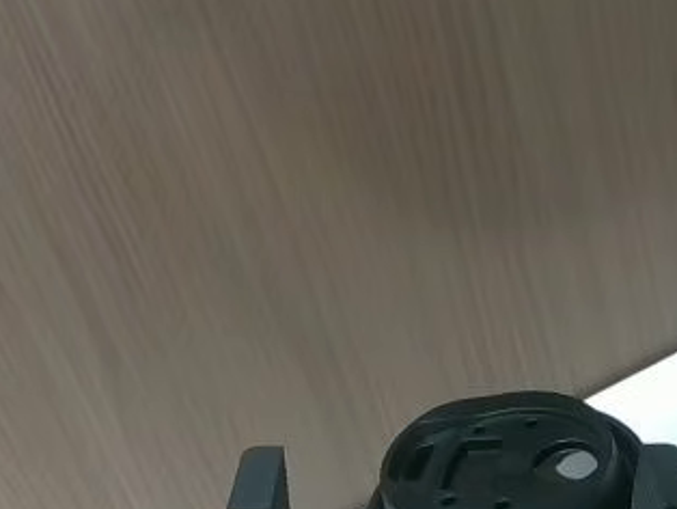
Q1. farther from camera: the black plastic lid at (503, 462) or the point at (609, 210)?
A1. point at (609, 210)

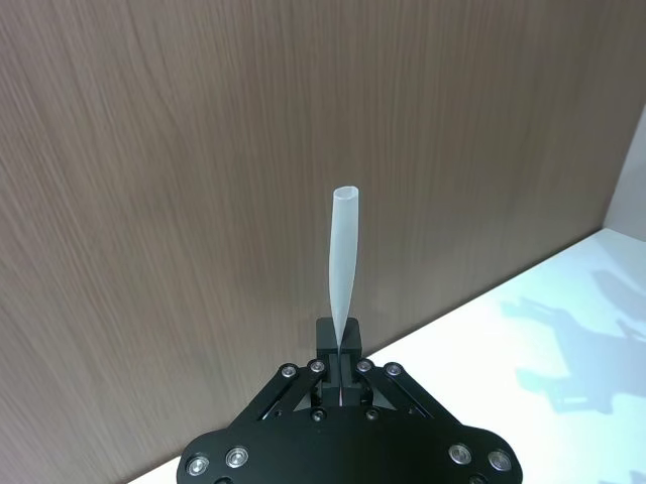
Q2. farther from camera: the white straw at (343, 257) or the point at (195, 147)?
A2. point at (195, 147)

